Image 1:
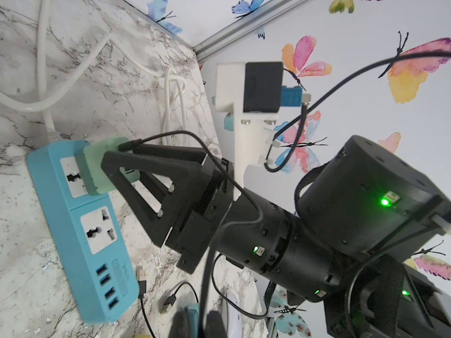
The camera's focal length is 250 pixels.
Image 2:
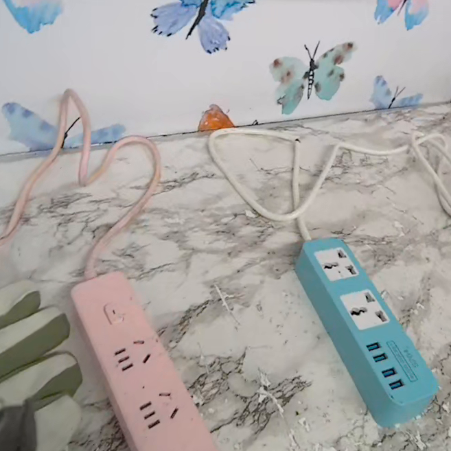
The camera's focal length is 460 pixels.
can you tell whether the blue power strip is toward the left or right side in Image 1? Left
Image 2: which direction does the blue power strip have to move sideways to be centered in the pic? Left
